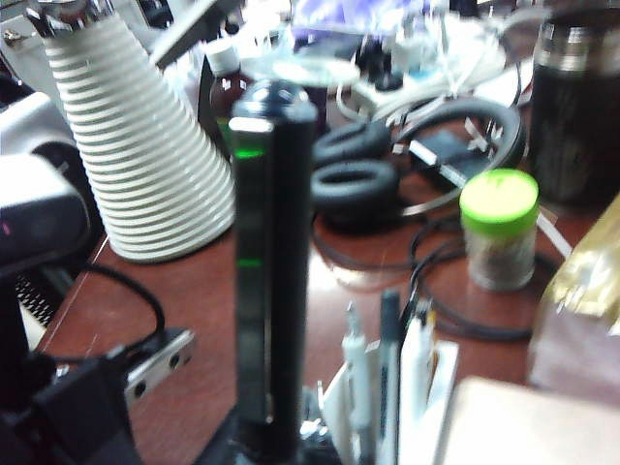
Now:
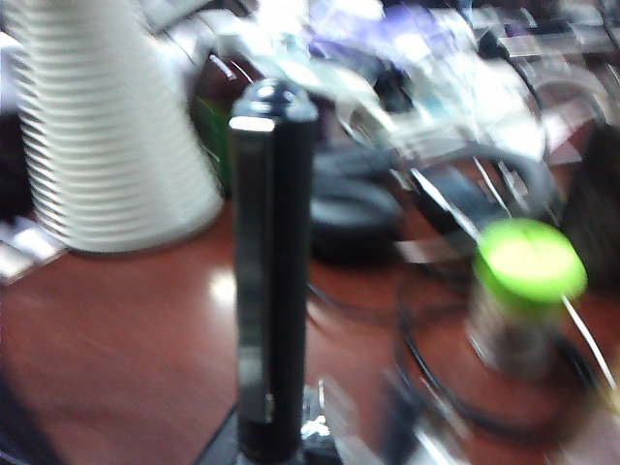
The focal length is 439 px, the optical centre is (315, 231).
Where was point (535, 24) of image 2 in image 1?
out of view
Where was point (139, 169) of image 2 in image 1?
[172, 184]
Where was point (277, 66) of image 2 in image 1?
[265, 66]
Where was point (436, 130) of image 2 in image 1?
[418, 93]
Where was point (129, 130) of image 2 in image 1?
[157, 154]
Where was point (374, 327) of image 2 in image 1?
[391, 277]
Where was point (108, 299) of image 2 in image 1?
[172, 296]
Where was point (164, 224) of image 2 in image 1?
[201, 226]
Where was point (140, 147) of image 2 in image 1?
[169, 167]
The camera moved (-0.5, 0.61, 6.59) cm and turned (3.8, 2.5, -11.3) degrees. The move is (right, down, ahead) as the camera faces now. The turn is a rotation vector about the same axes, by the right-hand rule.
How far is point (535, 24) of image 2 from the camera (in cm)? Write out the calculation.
Same point in image 1: out of view, so can't triangulate
Depth ≈ 92.9 cm
